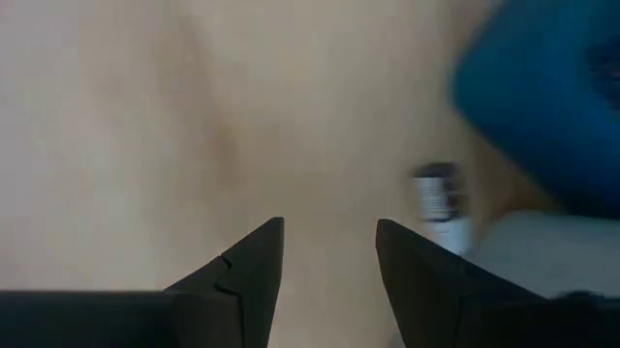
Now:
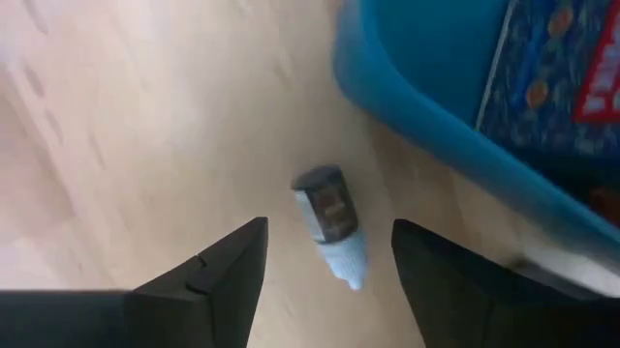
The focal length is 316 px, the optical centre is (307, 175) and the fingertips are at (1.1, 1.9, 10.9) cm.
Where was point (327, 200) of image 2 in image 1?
[450, 186]
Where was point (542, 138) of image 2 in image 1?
out of view
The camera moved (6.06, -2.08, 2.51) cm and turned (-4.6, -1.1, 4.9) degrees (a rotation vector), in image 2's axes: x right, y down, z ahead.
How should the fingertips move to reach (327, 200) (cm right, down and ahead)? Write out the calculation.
Match in image 1: (450, 186)
Lens distortion: small
Without the rotation = (450, 186) rotated by (4.6, 1.1, -4.9) degrees = (457, 148)
Shift in x = 457 - 327 = 130 px
Pixels from centre = 457 - 307 = 150 px
Depth = (focal length * move right - pixels from centre * move ahead) / shift = (316 * 6.06 - 150 * 2.51) / 130 = (1914.96 - 376.5) / 130 = 1538.46 / 130 = 11.8 cm
Right of the camera = (x - centre x) * depth / focal length = (327 - 307) * 11.8 / 316 = 0.7 cm
Down from the camera = (y - centre y) * depth / focal length = (200 - 175) * 11.8 / 316 = 0.9 cm
Offset = (right, down, depth) - fingertips = (0.7, 0.9, 11.8) - (1.1, 1.9, 10.9) = (-0.4, -1.0, 0.9) cm
Between the fingers? maybe
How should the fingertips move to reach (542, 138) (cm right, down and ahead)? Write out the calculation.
Match in image 1: out of view, so can't triangulate
Estimated depth: about 9.5 cm
Right of the camera = (x - centre x) * depth / focal length = (542 - 307) * 9.5 / 316 = 7.1 cm
Down from the camera = (y - centre y) * depth / focal length = (138 - 175) * 9.5 / 316 = -1.1 cm
Offset = (right, down, depth) - fingertips = (7.1, -1.1, 9.5) - (1.1, 1.9, 10.9) = (6.0, -3.0, -1.4) cm
Between the fingers? no
